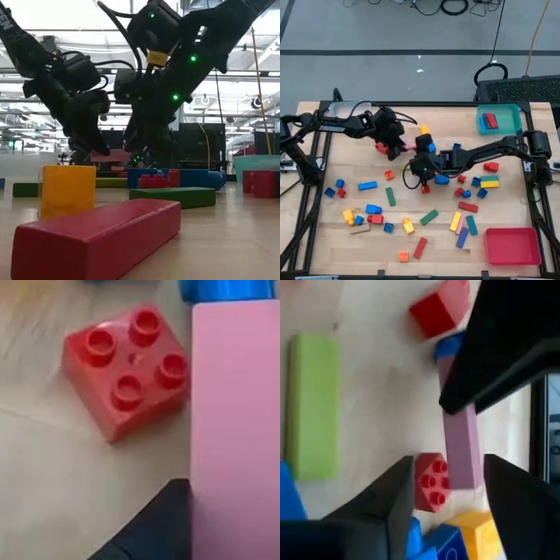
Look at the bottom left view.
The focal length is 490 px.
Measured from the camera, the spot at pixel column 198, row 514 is 9.7 cm away.
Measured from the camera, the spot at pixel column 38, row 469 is 15.2 cm away.
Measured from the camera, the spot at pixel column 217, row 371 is 10.3 cm away.
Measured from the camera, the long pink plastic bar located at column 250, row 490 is 9.5 cm away.
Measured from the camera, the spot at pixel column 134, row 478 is 15.6 cm away.
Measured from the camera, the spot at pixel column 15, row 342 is 16.4 cm away.
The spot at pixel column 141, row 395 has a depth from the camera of 14.2 cm.
